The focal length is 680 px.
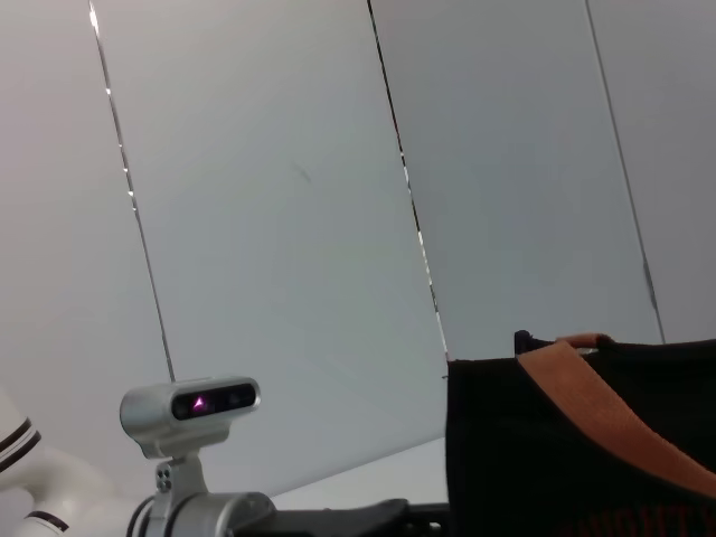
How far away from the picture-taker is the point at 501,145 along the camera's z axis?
2.816ft

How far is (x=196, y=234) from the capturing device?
89.7 centimetres

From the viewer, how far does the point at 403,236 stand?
3.399 ft

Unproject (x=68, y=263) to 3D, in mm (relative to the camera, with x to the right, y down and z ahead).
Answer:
(-359, -8, 827)

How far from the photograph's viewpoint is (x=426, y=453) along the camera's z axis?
990 millimetres

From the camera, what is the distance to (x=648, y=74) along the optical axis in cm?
67.4

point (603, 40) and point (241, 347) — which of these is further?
point (241, 347)

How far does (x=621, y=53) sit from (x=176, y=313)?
60.5cm

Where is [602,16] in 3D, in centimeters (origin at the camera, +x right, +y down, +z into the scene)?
(24.4, -26.1, 70.4)

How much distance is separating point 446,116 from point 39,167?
524 mm

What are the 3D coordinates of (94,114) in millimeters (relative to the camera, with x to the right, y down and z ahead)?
(-336, -193, 849)

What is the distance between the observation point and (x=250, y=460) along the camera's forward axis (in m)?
0.912

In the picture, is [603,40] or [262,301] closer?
[603,40]

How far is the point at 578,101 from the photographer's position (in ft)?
2.451

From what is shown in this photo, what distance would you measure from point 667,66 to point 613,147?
9.7 cm

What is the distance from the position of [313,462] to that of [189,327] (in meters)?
0.260

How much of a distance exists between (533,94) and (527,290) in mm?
243

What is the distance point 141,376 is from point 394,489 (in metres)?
0.350

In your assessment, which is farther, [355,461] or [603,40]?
[355,461]

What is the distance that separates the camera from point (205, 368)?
0.893 meters

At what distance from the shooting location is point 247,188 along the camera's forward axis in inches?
36.68
